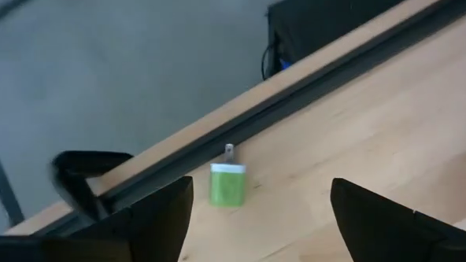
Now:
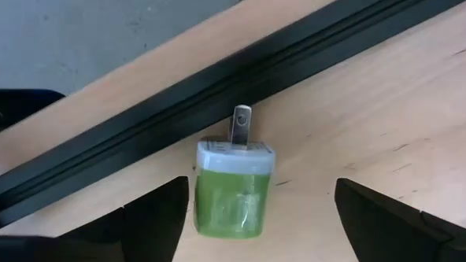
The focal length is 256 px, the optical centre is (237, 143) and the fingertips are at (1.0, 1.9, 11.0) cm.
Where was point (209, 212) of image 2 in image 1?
[217, 194]
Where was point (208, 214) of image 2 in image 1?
[216, 196]
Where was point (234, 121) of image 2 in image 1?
[225, 152]
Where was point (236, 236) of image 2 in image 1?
[228, 205]
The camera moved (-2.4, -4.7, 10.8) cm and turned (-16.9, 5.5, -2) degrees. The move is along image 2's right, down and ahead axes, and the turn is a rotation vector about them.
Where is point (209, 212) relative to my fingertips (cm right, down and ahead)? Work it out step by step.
In image 1: (217, 194)
Lens distortion: small
With the camera's turn undone = (217, 194) rotated by (16.9, -5.5, 2) degrees = (192, 117)
Disparity in y = 117 - 212 = -95 px
Pixels from centre = 117 - 143 = -26 px
Depth = (focal length * move down - pixels from centre * move ahead) / disparity = (256 * (-4.7) - (-26) * 10.8) / (-95) = (-1203.2 - (-280.8)) / (-95) = -922.4 / (-95) = 9.7 cm
Right of the camera = (x - centre x) * depth / focal length = (209 - 237) * 9.7 / 256 = -1.1 cm
Down from the camera = (y - centre y) * depth / focal length = (212 - 143) * 9.7 / 256 = 2.6 cm
From the fingertips = (right, down, depth) - fingertips = (-1.1, 2.6, 9.7) - (1.0, 1.9, 11.0) = (-2.1, 0.7, -1.3) cm
Between the fingers? maybe
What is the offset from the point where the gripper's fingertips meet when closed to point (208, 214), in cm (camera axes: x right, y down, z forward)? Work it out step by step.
In image 1: (216, 196)
Lens distortion: small
With the camera's turn undone = (216, 196) rotated by (16.9, -5.5, 2) degrees = (191, 119)
Disparity in y = 119 - 214 = -95 px
Pixels from centre = 119 - 143 = -24 px
Depth = (focal length * move down - pixels from centre * move ahead) / disparity = (256 * (-4.7) - (-24) * 10.8) / (-95) = (-1203.2 - (-259.2)) / (-95) = -944 / (-95) = 9.9 cm
Right of the camera = (x - centre x) * depth / focal length = (208 - 237) * 9.9 / 256 = -1.1 cm
Down from the camera = (y - centre y) * depth / focal length = (214 - 143) * 9.9 / 256 = 2.7 cm
From the fingertips = (right, down, depth) - fingertips = (-1.1, 2.7, 9.9) - (1.0, 1.9, 11.0) = (-2.1, 0.8, -1.1) cm
Between the fingers? maybe
